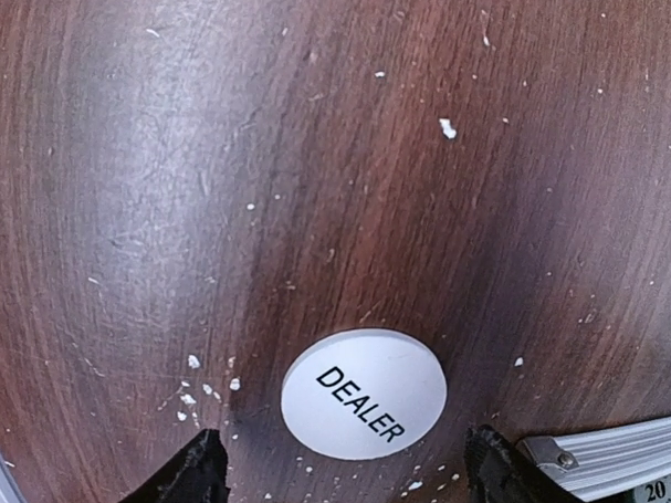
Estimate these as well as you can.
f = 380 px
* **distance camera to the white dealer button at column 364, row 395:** 9.9 cm.
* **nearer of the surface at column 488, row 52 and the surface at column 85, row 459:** The surface at column 488, row 52.
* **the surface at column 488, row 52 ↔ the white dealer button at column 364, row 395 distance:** 9.4 cm.
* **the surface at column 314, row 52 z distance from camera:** 7.3 cm.
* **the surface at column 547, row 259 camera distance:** 9.1 cm.
